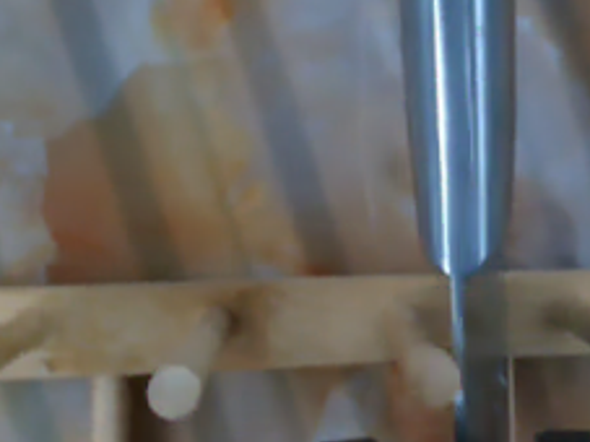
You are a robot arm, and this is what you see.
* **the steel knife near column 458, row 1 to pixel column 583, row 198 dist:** 112 mm
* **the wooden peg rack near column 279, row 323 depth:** 295 mm
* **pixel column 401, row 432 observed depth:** 310 mm
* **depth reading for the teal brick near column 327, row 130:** Not in this picture
